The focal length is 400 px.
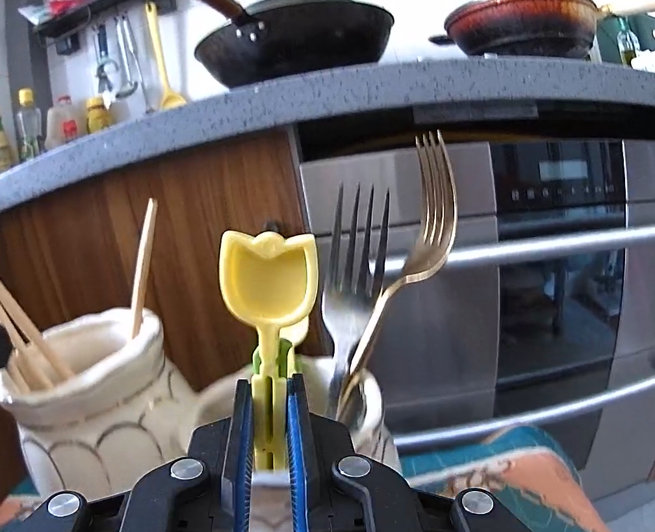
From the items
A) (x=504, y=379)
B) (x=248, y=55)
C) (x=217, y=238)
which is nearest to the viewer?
(x=217, y=238)

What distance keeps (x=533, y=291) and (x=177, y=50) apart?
941 mm

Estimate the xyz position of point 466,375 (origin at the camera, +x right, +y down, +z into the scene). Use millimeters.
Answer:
(170, 128, 449)

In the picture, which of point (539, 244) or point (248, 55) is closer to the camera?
point (539, 244)

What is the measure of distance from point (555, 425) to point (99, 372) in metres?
0.554

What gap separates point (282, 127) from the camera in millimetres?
380

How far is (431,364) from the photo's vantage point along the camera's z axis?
444 millimetres

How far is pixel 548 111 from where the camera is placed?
46.6 cm

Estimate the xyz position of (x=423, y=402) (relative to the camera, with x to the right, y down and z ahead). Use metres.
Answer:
(0.120, 0.163, 0.459)

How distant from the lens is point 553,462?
0.732 ft

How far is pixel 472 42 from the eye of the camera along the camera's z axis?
2.042 feet

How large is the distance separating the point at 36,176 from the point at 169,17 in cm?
71.5

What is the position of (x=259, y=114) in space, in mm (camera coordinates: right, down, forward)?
(-59, -141, 350)

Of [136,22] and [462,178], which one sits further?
[136,22]

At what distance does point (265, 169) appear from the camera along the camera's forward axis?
39.1cm

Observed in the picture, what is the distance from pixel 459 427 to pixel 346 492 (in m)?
0.418

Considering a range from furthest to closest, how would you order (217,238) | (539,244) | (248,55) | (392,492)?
(248,55), (217,238), (539,244), (392,492)

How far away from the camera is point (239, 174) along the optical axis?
39.2cm

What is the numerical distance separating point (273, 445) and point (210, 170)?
33.7cm

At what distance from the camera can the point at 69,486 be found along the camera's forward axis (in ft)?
0.366

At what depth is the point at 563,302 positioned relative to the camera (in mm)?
423

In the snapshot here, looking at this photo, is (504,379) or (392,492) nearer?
(392,492)

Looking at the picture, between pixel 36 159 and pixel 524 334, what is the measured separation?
60.9cm
